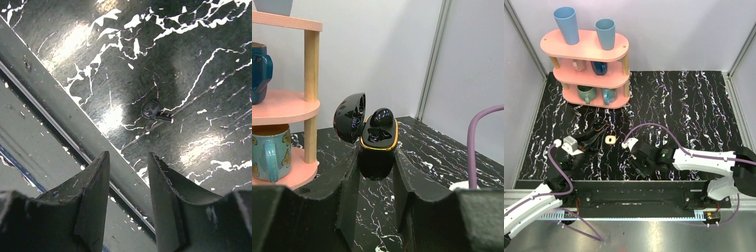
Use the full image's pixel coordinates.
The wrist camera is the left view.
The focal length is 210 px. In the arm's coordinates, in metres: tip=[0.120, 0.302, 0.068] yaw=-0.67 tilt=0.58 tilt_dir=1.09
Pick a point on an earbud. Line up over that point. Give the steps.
Earbud: pixel (155, 111)
Going straight down, the gripper lands at: (135, 130)
Gap right in the image ≈ 0.019 m
Gap up in the image ≈ 0.021 m
Image right, in the arm's axes = (cos(yaw), sin(yaw)) = (cos(-0.67), sin(-0.67)) = (0.784, -0.621)
Image up, in the arm's axes = (-sin(yaw), cos(yaw)) = (0.621, 0.784)
Move = gap right × image right + gap up × image up = 0.019 × (0.784, -0.621) + 0.021 × (0.621, 0.784) = (0.028, 0.005) m
Goal = tip + move = (0.120, 0.302) + (0.028, 0.005) = (0.148, 0.307) m
Distance to move = √(0.028² + 0.005²) = 0.028 m
Lined up before the move (within 0.02 m)? 0.028 ≥ 0.02, so no
